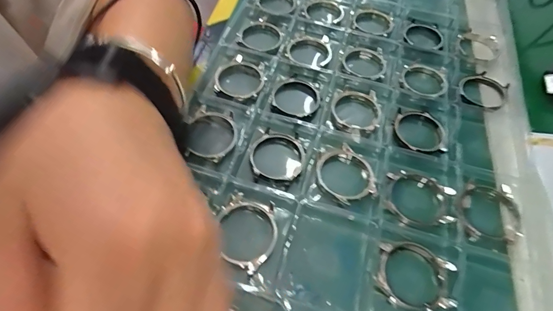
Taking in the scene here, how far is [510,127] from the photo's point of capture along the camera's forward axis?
31.8cm

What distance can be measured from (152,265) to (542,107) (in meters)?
0.458

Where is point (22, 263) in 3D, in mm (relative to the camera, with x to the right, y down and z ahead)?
(-74, 31, 100)

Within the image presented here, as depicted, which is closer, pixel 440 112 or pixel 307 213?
pixel 307 213

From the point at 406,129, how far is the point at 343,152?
74mm

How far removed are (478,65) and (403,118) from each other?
0.123m

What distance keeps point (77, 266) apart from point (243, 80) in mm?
271

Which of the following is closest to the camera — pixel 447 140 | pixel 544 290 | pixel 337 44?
pixel 544 290

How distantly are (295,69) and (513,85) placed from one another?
8.82 inches

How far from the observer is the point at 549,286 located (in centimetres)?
24.4

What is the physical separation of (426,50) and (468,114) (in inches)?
3.44

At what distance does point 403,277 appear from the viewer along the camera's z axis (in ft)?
0.800

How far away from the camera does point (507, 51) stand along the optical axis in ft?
1.266

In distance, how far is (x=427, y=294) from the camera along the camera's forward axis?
0.783 feet

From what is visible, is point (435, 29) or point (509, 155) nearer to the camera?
point (509, 155)

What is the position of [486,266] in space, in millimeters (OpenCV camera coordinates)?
(154, 81, 251)

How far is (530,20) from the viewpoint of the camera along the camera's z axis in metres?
0.647

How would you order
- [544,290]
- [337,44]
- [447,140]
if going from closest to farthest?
[544,290] < [447,140] < [337,44]

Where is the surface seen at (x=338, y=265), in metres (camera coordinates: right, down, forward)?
(0.045, 0.079, 0.246)

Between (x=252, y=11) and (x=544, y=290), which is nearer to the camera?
(x=544, y=290)

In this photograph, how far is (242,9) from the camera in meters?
0.392

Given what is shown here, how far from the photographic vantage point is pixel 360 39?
0.376 m

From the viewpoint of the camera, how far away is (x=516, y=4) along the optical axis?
0.604 m
